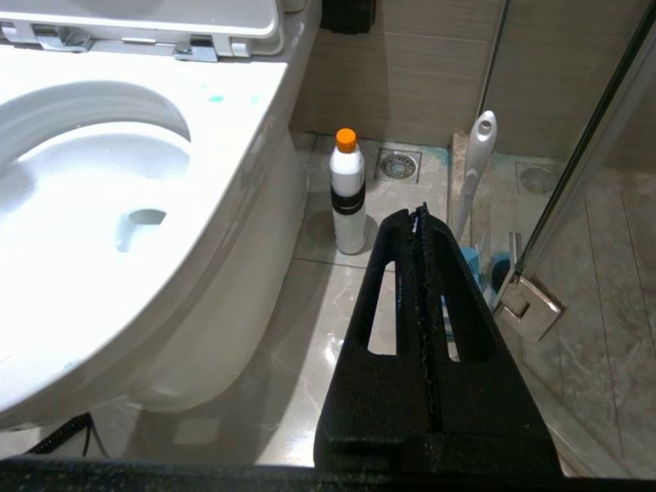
pixel <307, 188> camera range: 38 inches
depth of the brush handle near <477, 164>: 18 inches
depth gap the orange cap near <347, 141> vs the metal hinge near <528, 308>: 9 inches
pixel <562, 132> camera depth: 14 inches
depth of pixel <525, 169>: 18 inches
farther from lens, pixel <624, 229> or pixel <345, 229>: Pixel <345, 229>
